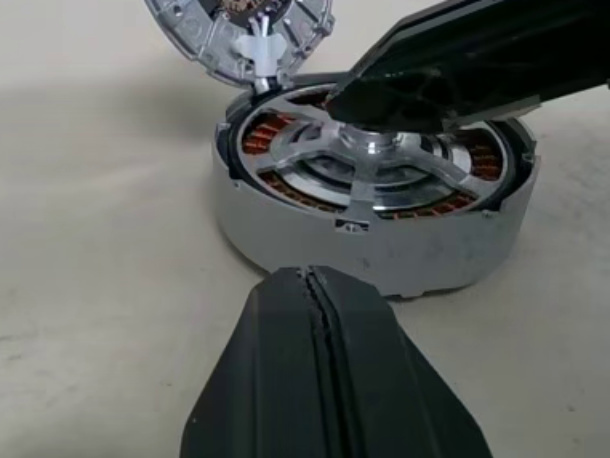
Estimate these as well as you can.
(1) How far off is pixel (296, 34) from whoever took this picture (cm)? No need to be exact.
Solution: It's about 22 centimetres away.
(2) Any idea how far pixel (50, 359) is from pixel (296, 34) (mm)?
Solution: Around 138 millimetres, point to point.
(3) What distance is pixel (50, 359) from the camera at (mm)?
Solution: I'd estimate 150 millimetres.
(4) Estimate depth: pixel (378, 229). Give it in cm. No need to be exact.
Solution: I'd estimate 16 centimetres.
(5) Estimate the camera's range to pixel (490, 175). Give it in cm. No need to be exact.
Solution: Close to 18 centimetres.
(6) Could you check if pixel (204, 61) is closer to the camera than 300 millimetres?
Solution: Yes
